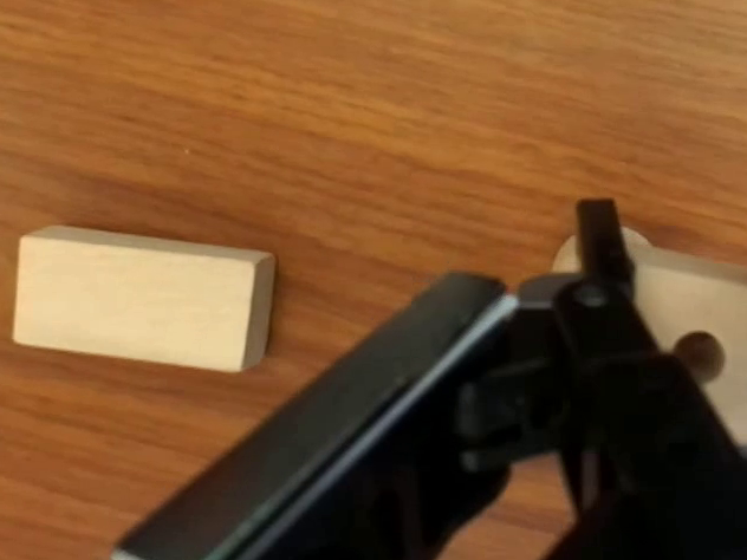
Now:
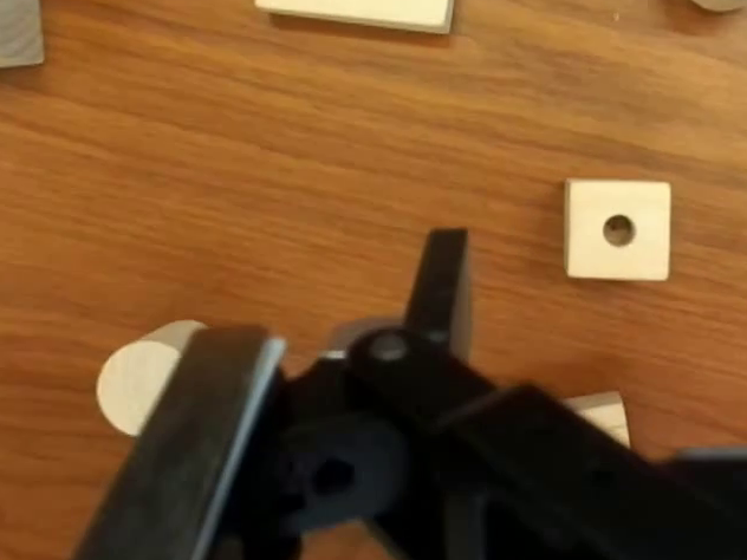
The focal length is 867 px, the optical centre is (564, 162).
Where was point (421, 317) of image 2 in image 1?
on the gripper
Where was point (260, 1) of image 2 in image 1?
[19, 337]
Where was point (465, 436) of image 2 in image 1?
on the gripper
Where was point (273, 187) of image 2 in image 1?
[62, 537]
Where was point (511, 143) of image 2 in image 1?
hidden
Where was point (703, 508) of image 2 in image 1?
on the gripper
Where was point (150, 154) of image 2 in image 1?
out of view
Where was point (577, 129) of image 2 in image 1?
hidden
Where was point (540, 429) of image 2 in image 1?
on the gripper
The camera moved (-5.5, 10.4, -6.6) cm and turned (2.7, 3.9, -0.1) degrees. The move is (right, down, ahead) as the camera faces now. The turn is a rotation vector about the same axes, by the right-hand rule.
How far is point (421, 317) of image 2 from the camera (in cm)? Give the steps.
Match in image 1: it moves with the camera, so can't triangulate
Estimated depth ≈ 12.4 cm
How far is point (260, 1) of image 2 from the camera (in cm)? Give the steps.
Match in image 1: (19, 337)
Lens distortion: small
With the camera's turn undone = (19, 337) rotated by (-2.7, -3.9, 0.1) degrees = (-74, 388)
Shift in y = 388 − 1 = 387 px
Pixels from centre = 388 − 162 = 226 px
Depth = (focal length × move down − pixels from centre × move ahead) ÷ shift = (867 × 10.4 − 226 × (-6.6)) ÷ 387 = (9016.8 − (-1491.6)) ÷ 387 = 10508.4 ÷ 387 = 27.2 cm
